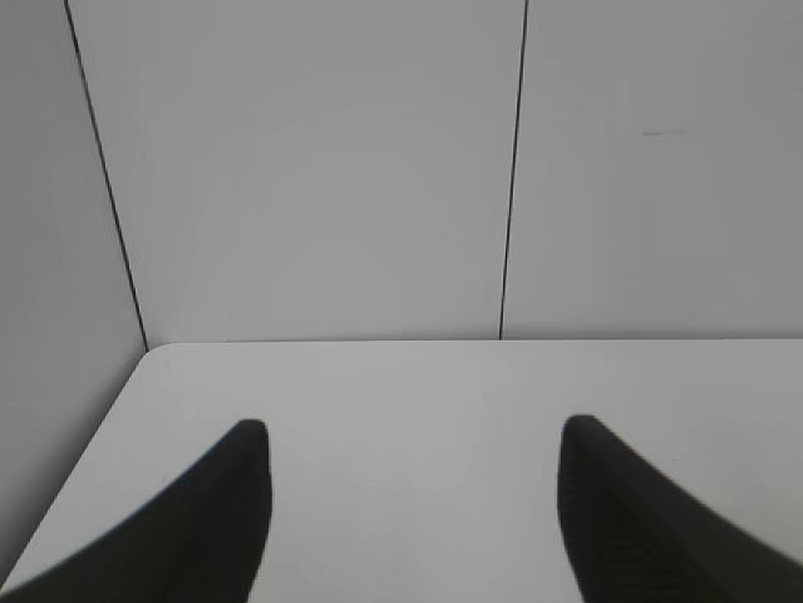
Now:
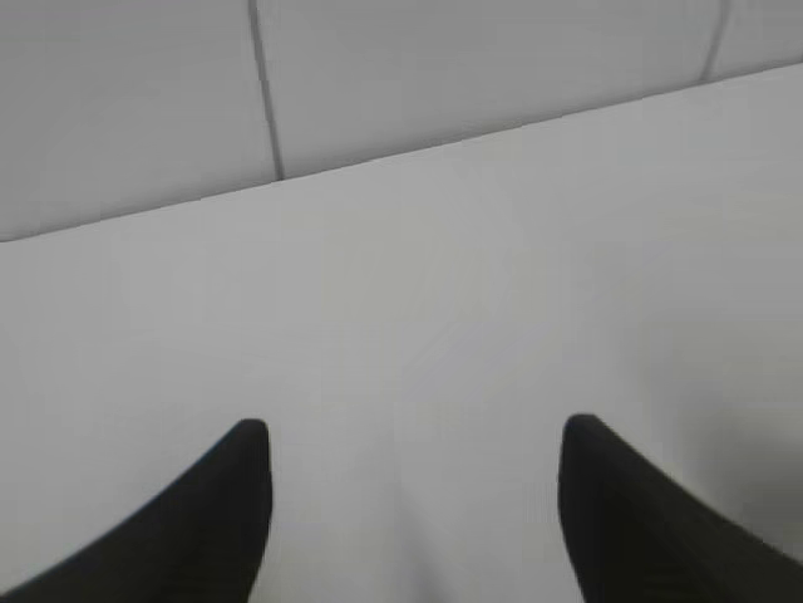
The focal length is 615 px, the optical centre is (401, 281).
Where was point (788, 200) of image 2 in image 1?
out of view
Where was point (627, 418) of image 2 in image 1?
hidden
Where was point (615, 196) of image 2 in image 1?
[770, 423]
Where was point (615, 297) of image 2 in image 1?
[750, 497]
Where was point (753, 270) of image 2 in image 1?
out of view
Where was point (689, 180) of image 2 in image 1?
out of view
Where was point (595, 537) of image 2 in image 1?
on the gripper
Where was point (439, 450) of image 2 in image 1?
hidden
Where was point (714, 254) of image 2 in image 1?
out of view
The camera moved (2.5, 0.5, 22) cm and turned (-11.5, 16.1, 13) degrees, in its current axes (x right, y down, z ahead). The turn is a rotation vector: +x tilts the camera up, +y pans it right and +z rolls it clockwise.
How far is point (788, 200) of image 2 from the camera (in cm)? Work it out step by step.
Match in image 1: out of view, so can't triangulate
Depth ≈ 40.5 cm
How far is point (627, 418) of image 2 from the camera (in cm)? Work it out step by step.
Match in image 1: hidden, so can't triangulate
Depth ≈ 28.0 cm
